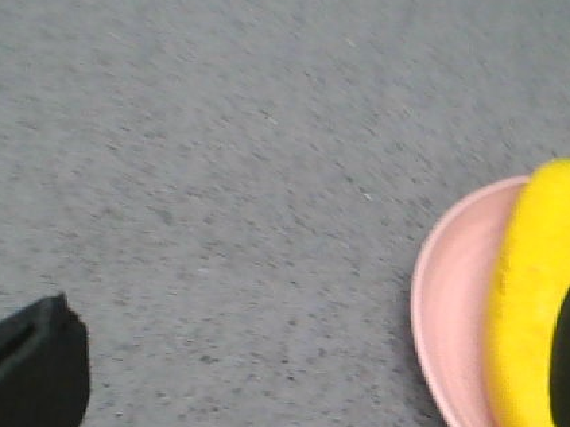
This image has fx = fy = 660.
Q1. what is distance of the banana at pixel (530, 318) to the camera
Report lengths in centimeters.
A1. 25.9 centimeters or so.

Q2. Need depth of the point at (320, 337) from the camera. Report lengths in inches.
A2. 11.6 inches from the camera.

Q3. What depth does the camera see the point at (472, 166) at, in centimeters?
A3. 37.7 centimeters or so.

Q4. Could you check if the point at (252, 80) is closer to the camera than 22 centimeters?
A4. Nope.

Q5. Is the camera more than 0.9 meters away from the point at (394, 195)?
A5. Nope.

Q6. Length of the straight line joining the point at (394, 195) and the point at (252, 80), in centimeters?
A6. About 12.3 centimeters, straight-line.

